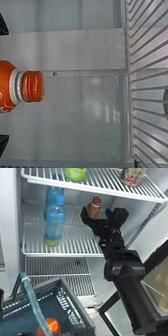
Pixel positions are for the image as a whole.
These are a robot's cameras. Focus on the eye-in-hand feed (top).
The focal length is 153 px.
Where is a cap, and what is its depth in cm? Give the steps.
Location: (34, 86)
Endpoints: (33, 71), (33, 101)
Apparent span = 101 − 71 = 30 px
True span ≈ 3.5 cm
Distance = focal length × true span / apparent span = 153 × 3.5 / 30 = 17.9 cm
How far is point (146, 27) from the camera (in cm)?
29.5
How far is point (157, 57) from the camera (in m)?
0.30
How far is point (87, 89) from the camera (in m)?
0.32
